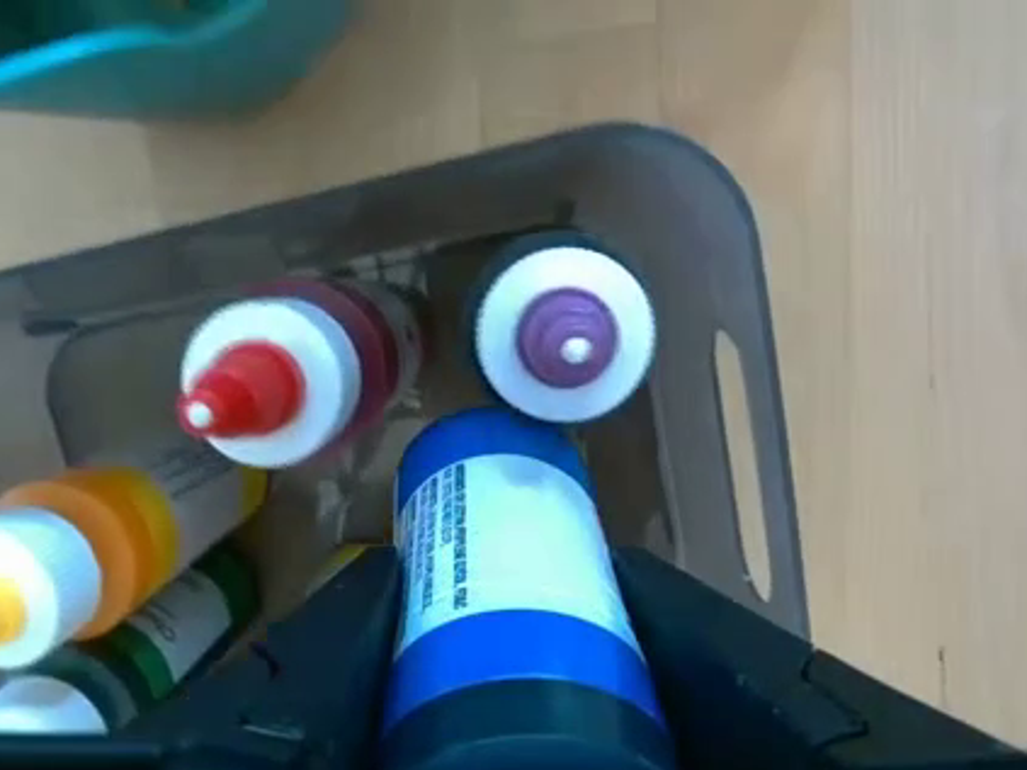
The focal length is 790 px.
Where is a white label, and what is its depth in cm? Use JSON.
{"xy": [501, 542], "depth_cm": 9.2}
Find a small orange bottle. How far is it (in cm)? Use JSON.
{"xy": [91, 535], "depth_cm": 15.1}
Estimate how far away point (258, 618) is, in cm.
24.1
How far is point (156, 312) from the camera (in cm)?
22.6
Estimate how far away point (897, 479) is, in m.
0.21
